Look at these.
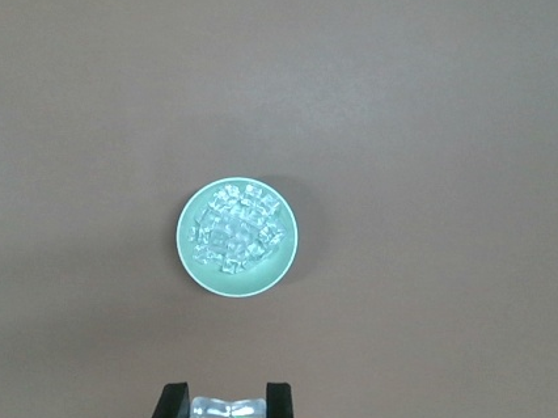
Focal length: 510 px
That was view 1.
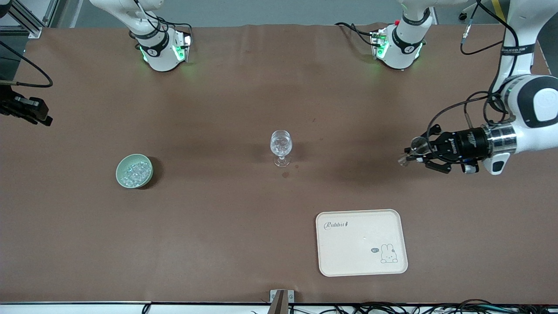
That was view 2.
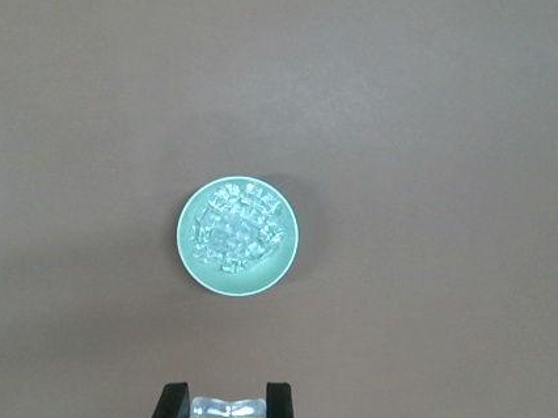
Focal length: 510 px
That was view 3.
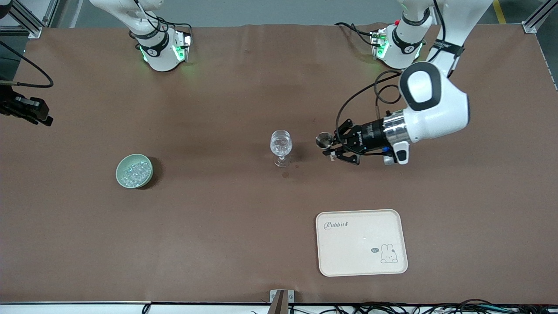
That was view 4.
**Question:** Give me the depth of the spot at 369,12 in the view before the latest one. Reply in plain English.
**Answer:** The depth is 600mm.

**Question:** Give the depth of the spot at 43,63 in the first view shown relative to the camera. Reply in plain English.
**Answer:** Estimated at 579mm.

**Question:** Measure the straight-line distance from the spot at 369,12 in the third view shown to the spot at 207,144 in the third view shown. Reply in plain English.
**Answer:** Just about 244mm.

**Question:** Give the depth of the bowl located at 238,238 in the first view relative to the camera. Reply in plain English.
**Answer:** About 585mm.

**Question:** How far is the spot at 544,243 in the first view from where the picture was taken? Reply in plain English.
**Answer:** Estimated at 644mm.

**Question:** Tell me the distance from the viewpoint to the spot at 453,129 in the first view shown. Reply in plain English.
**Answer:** Estimated at 621mm.

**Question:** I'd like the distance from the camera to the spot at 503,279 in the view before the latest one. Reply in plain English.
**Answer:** About 644mm from the camera.

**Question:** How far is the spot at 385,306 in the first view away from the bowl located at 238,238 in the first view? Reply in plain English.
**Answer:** Looks like 207mm.

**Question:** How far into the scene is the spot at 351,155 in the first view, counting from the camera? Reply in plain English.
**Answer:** The depth is 615mm.

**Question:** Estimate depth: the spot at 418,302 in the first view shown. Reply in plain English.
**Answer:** The camera is 639mm from the spot at 418,302 in the first view shown.

